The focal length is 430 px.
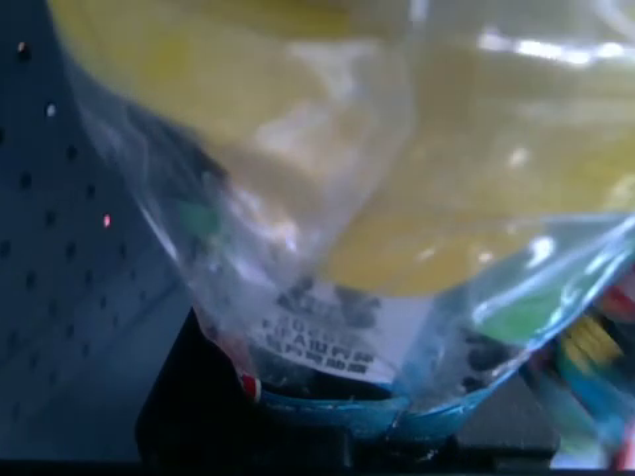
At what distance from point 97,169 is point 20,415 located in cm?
15.0

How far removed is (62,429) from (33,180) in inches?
6.77

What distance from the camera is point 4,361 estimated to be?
209mm

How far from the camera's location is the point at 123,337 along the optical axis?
280 mm

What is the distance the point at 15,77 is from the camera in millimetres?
160

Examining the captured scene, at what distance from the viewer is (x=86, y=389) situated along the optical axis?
267 mm

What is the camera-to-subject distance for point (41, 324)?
22.0 cm

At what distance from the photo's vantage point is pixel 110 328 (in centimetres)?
26.6

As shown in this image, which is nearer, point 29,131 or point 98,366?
point 29,131

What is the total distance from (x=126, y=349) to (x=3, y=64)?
0.193 meters

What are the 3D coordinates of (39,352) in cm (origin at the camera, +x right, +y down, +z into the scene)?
(-15.4, 6.3, 22.6)

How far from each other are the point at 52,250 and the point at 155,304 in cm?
9.9

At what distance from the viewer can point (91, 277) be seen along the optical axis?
23.6 centimetres

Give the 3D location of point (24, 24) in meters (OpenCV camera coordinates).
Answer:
(-0.112, -0.082, 0.157)

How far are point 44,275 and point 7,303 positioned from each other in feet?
0.068

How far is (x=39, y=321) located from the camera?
0.715 ft

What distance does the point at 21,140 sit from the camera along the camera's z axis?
17.2 cm

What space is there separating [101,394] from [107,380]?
0.035ft

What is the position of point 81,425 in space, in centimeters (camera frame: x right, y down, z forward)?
(-15.7, 12.5, 27.4)
